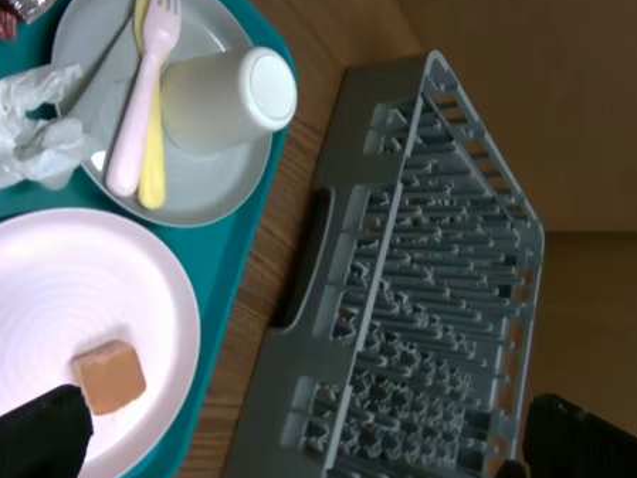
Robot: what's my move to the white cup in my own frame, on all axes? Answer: You'd move 52 mm left, 31 mm up and 248 mm forward.
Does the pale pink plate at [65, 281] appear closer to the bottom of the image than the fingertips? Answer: No.
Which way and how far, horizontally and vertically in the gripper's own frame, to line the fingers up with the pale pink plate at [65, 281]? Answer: The sideways and vertical offset from the gripper's axis to the pale pink plate at [65, 281] is 158 mm left and 81 mm down.
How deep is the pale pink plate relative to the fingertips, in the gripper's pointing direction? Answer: Roughly 190 mm.
